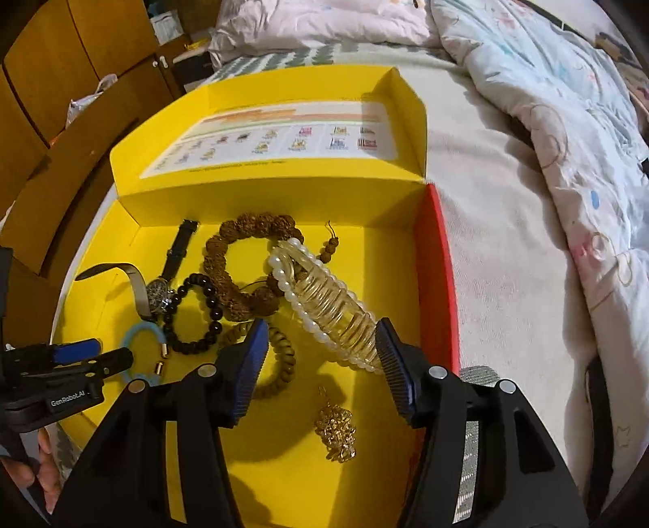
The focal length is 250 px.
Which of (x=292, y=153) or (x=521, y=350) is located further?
(x=292, y=153)

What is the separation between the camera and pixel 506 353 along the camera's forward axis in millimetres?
143

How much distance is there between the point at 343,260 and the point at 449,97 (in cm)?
37.4

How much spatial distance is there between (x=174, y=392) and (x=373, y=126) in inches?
10.60

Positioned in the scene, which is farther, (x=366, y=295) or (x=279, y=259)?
(x=366, y=295)

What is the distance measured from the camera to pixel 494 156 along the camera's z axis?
0.769 ft

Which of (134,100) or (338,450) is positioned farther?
(134,100)

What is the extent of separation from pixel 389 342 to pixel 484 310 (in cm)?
12.6

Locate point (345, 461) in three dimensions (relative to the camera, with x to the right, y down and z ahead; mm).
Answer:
(15, 121, 117)

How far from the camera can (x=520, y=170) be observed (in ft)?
0.737

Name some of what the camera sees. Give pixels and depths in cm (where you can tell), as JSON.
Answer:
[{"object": "clear hair clip", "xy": [325, 302]}, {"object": "yellow box", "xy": [252, 467], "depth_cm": 11.9}]

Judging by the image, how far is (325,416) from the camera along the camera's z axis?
0.133 meters

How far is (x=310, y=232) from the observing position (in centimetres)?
21.5

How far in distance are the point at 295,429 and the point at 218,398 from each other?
9.5cm

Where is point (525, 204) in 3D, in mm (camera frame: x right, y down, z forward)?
(225, -62, 203)

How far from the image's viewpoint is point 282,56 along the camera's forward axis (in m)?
0.490

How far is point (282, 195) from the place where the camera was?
0.648 ft

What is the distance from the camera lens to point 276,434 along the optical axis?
0.131m
